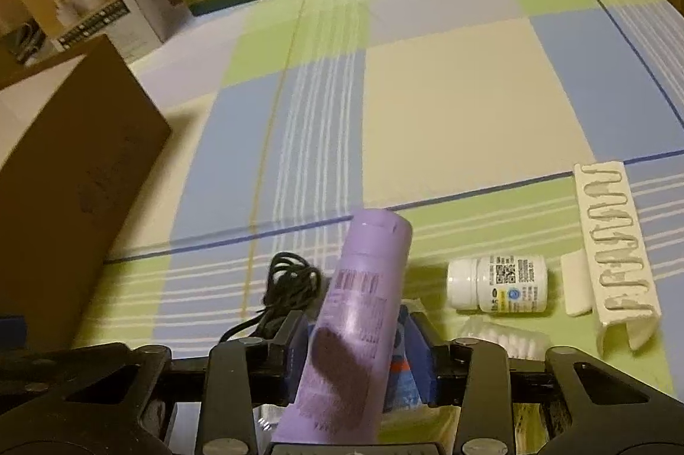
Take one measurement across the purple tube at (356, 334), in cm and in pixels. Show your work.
Real size: about 2.7 cm
Edge pixels: (317, 320), (392, 347)
Size in pixels = sqrt((392 - 317)^2 + (347 - 320)^2) = 80 px
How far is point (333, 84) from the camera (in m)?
0.350
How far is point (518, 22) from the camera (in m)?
0.332
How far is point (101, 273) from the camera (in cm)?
30.9
